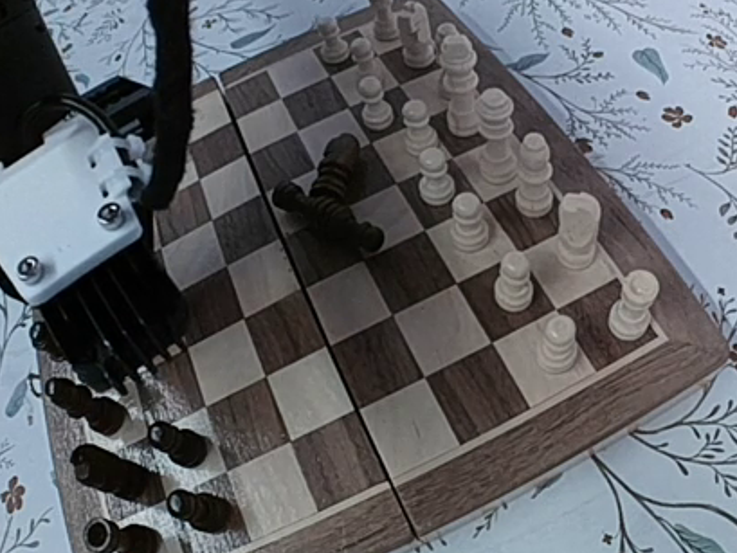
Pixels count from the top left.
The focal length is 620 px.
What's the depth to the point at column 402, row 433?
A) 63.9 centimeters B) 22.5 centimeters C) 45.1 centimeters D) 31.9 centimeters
B) 22.5 centimeters
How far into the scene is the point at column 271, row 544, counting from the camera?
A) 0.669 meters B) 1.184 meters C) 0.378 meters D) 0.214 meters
D) 0.214 meters
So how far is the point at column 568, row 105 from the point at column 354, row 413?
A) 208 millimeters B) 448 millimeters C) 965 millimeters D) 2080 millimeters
A) 208 millimeters
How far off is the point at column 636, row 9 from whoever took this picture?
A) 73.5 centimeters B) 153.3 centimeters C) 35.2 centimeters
C) 35.2 centimeters
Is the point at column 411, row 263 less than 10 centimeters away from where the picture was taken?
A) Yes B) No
B) No
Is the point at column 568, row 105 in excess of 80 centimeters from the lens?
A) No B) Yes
A) No
